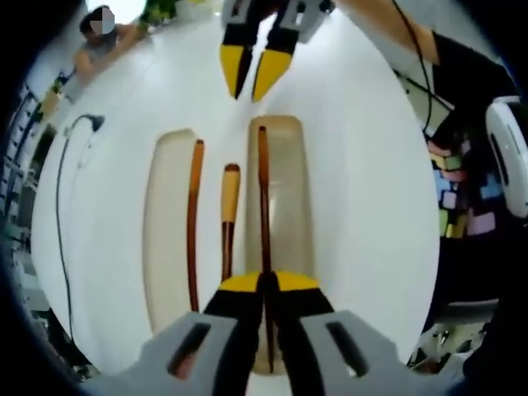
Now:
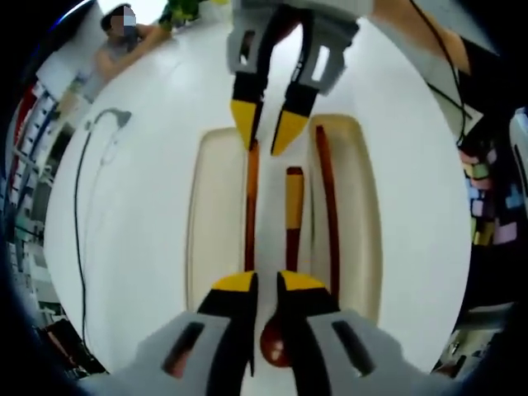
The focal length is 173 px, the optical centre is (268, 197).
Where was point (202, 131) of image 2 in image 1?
[159, 134]
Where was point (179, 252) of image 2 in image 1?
[138, 244]
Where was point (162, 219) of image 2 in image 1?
[125, 214]
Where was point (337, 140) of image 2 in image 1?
[279, 139]
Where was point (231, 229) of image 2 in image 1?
[177, 223]
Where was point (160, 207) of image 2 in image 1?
[124, 204]
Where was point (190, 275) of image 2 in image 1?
[146, 264]
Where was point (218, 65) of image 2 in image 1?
[184, 68]
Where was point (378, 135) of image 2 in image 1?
[325, 132]
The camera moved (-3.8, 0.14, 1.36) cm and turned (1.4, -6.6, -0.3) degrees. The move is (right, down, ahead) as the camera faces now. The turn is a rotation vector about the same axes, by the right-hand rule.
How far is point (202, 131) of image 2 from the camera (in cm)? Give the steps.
Match in image 1: (159, 134)
Lens distortion: too large to triangulate
Estimated depth ~ 17.8 cm
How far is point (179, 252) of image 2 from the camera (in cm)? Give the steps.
Match in image 1: (138, 244)
Lens distortion: too large to triangulate
Estimated depth ~ 13.8 cm
